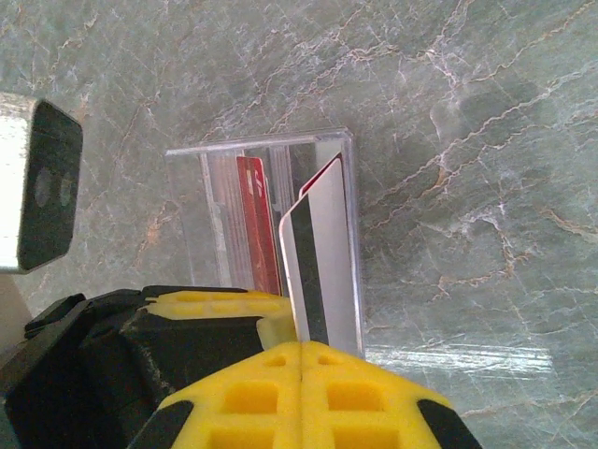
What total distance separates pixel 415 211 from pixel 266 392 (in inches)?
4.79

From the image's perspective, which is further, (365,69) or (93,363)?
(365,69)

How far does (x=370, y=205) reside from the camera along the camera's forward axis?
0.180m

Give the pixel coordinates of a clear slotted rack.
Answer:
(262, 151)

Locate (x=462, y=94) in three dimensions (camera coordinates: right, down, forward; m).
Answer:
(0.066, -0.052, 0.150)

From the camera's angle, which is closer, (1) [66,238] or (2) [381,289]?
(1) [66,238]

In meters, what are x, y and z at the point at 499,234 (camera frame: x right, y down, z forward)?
(0.085, 0.006, 0.157)

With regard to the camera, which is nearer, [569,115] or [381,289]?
[569,115]

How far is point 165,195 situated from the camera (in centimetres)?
24.1

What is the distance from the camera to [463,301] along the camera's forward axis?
171mm

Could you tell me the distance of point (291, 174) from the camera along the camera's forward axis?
195 mm

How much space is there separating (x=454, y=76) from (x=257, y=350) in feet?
0.430

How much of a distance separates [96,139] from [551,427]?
317mm

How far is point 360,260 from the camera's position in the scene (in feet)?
0.622

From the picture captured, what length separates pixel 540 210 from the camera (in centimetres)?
14.8

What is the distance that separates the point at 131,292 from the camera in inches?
5.08

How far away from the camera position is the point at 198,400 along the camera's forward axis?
6.4cm

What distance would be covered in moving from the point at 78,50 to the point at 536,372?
0.327 meters
